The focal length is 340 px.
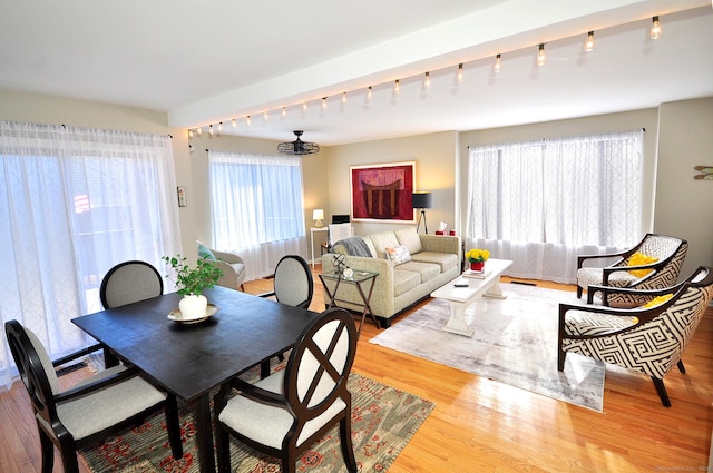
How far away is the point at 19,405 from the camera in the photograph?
104 inches

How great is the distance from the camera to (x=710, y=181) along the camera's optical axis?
159 inches

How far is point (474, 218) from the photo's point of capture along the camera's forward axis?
20.1 ft

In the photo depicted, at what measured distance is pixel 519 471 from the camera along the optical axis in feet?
6.22

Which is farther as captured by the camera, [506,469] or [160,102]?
[160,102]

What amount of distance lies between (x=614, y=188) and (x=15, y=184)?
22.5 ft

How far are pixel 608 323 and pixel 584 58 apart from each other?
2.06 meters

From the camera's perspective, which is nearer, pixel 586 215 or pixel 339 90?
pixel 339 90

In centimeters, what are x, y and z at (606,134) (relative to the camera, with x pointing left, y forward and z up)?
(-351, 484, 144)

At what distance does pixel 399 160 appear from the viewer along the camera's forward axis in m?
6.49

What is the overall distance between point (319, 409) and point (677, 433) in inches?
89.3

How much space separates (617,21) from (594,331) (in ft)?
6.91

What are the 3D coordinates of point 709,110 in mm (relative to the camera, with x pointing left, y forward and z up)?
(-4068, 3980, 1452)

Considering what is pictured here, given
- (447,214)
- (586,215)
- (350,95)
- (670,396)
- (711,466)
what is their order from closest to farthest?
(711,466)
(670,396)
(350,95)
(586,215)
(447,214)

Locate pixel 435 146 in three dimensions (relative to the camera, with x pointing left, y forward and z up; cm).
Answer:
(-137, 604, 158)

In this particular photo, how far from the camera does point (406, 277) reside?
4.23 metres

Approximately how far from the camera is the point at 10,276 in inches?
116

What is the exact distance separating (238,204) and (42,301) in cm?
306

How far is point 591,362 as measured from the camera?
9.83 feet

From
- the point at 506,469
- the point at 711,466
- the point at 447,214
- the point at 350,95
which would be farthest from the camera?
the point at 447,214

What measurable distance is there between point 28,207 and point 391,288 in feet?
11.3

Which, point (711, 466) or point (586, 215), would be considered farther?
point (586, 215)

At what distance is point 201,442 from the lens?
63.1 inches
